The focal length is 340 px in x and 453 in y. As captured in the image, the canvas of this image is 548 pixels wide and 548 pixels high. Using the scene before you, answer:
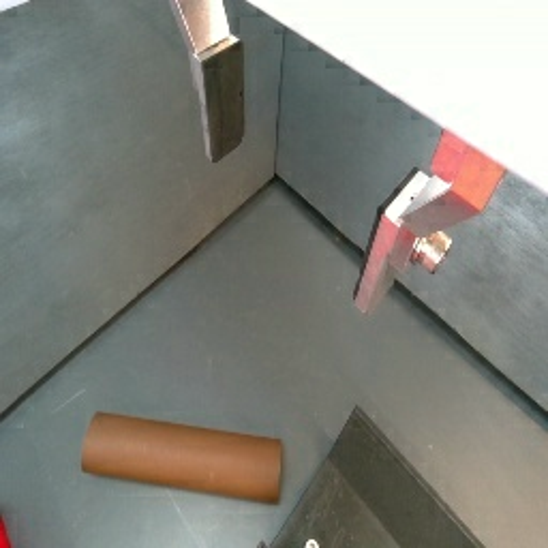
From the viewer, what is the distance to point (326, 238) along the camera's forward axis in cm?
37.5

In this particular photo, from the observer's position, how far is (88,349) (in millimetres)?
312

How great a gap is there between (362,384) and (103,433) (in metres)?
0.214

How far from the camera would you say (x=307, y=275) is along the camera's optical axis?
13.86 inches

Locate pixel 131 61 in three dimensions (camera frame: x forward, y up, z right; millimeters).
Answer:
(320, 156, -131)

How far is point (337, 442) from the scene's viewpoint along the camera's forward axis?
25.8 cm

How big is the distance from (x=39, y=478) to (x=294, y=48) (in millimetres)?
413

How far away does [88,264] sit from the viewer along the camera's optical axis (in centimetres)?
30.7

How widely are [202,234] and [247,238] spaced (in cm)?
4.9

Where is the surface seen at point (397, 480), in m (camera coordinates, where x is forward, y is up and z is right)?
(0.233, -0.107, 0.091)

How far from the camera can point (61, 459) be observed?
26.8cm

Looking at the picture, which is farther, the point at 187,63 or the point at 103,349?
the point at 187,63

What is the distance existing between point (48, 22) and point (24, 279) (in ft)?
0.547

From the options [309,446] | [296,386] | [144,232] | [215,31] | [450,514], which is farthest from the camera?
[144,232]

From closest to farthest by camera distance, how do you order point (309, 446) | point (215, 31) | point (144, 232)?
point (215, 31) → point (309, 446) → point (144, 232)

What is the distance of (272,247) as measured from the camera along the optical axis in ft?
1.213

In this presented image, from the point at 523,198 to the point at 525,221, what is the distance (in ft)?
0.051

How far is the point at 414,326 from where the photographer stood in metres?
0.323

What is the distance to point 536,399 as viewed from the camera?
0.913 feet

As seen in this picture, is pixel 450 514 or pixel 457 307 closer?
pixel 450 514

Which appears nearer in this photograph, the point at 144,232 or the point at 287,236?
the point at 144,232

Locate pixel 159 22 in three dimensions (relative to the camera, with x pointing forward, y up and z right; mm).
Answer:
(332, 190, -108)

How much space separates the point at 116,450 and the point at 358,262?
0.860 feet
